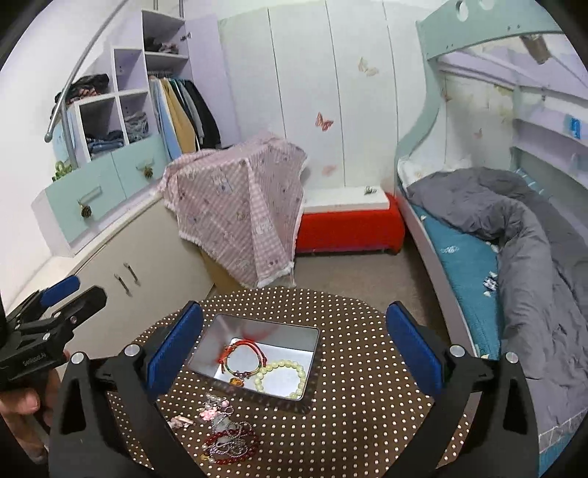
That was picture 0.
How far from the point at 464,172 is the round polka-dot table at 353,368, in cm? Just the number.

141.0

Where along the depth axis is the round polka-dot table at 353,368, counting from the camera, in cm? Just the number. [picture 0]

25.5

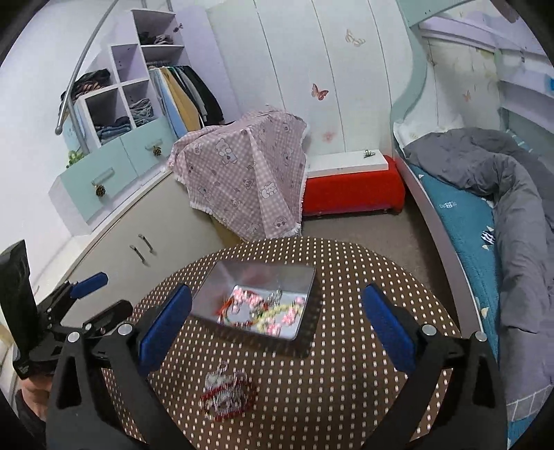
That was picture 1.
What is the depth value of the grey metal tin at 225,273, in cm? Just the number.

30.4

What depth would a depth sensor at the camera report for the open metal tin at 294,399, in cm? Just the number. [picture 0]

17.8

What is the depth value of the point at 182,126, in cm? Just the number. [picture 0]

105.3

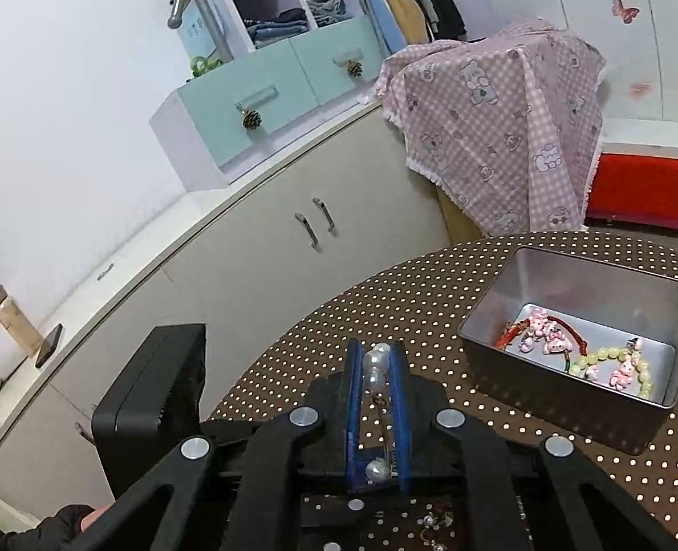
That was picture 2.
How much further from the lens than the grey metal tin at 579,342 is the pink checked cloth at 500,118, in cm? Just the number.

59.5

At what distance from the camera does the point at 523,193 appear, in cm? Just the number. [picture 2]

88.4

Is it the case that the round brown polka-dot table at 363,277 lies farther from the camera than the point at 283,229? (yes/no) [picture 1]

No.

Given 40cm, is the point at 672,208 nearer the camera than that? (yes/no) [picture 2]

No.

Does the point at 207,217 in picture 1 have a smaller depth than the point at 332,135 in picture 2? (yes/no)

No.

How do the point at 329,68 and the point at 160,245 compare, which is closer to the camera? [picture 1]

point at 160,245

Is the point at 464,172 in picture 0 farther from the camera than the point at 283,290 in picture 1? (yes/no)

Yes.

